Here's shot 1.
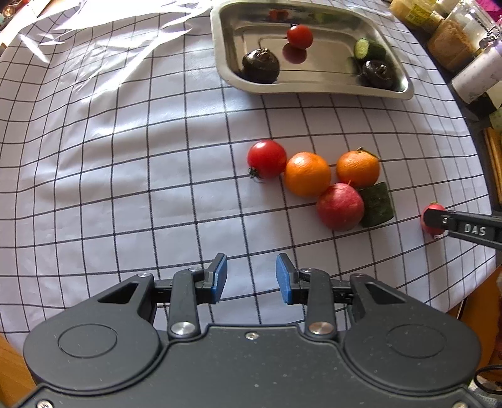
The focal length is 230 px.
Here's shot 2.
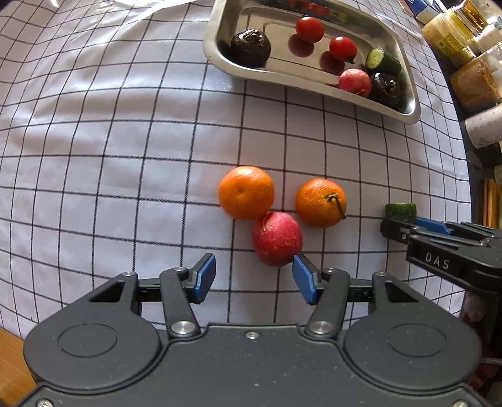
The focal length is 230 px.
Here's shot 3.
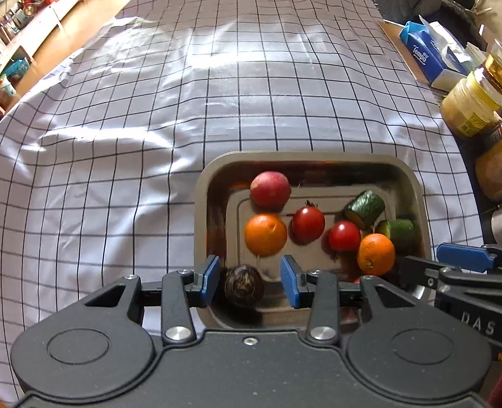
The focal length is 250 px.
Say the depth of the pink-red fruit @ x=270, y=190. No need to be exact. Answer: About 24 centimeters.
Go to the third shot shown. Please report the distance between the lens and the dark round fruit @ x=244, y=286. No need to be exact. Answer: Somewhere near 22 centimeters.
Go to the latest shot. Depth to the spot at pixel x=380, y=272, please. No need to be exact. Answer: Looks like 22 centimeters.
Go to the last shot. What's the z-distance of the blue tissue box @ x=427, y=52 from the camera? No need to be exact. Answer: 31 centimeters.
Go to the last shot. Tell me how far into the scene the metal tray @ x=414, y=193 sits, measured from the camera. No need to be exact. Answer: It's 24 centimeters away.
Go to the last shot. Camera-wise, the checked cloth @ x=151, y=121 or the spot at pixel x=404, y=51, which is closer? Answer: Should be the checked cloth @ x=151, y=121.
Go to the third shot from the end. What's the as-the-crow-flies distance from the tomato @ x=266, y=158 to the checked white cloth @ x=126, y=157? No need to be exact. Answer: Close to 14 centimeters.
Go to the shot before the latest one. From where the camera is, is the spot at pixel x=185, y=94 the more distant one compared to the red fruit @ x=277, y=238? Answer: Yes
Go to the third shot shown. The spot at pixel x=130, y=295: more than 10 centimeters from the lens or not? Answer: No
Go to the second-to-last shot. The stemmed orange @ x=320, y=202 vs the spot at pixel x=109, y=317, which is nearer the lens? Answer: Looks like the spot at pixel x=109, y=317.
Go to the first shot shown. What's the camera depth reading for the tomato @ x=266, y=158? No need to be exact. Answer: Approximately 19 centimeters.
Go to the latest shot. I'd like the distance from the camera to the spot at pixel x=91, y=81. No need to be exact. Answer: 33 centimeters.
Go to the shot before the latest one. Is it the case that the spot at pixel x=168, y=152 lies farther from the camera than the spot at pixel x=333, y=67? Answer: No
